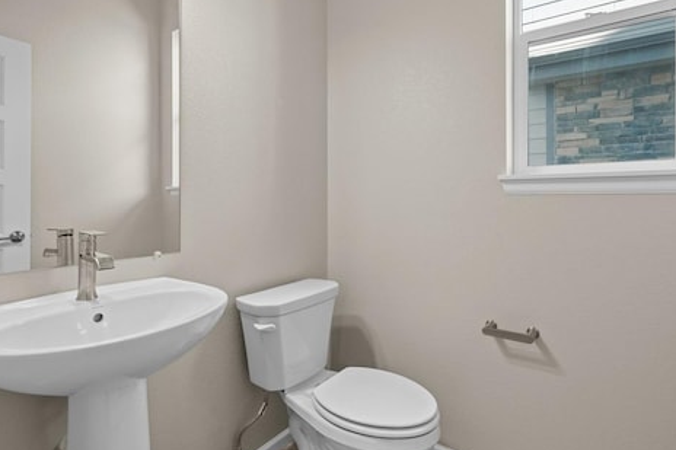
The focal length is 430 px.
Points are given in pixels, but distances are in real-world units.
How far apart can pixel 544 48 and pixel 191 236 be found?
1.53m

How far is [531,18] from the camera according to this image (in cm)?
163

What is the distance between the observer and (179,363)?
1.58 m

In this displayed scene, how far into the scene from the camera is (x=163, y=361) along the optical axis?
109 centimetres

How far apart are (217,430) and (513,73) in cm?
182

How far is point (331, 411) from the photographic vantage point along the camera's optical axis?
59.3 inches

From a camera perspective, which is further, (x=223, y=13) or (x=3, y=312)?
(x=223, y=13)

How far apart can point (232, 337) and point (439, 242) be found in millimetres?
943

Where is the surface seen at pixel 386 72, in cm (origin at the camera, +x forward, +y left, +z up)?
(194, -23, 71)

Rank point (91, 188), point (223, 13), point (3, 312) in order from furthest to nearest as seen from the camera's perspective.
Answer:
point (223, 13) > point (91, 188) > point (3, 312)

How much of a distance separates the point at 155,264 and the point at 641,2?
1906 mm

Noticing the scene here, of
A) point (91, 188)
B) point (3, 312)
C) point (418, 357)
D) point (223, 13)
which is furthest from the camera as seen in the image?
point (418, 357)

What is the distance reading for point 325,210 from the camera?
2198 millimetres

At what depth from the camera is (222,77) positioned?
166cm

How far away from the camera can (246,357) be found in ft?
5.91

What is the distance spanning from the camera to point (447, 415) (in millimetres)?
1890

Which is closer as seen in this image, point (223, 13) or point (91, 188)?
point (91, 188)

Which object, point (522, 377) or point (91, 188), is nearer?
point (91, 188)

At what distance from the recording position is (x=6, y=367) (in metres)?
0.87

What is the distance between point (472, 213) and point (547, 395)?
29.1 inches

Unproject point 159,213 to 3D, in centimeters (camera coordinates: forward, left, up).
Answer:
(149, 61, 4)

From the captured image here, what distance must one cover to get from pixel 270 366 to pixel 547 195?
4.05 feet

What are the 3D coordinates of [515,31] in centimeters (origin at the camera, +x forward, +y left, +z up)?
(164, -71, 78)
